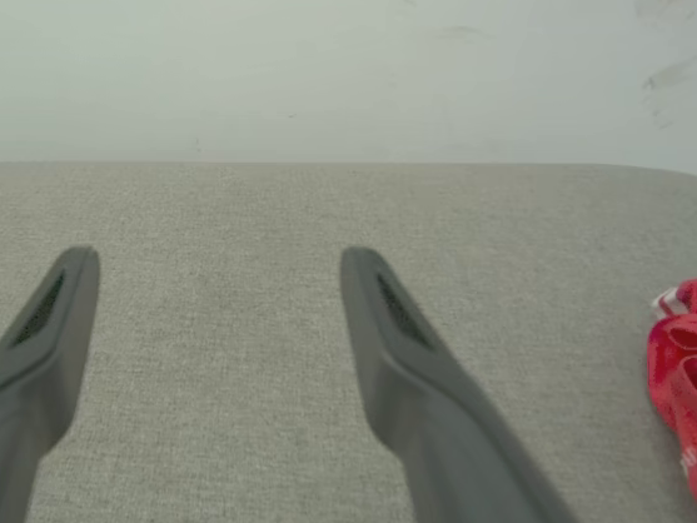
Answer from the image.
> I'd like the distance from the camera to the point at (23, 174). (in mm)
around 474 mm
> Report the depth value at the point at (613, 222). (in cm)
around 45.8 cm
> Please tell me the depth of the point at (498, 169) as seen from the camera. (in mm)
around 529 mm
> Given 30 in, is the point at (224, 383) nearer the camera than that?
yes
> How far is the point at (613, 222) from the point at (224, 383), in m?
around 0.299 m
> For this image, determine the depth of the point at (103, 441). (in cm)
around 26.3 cm
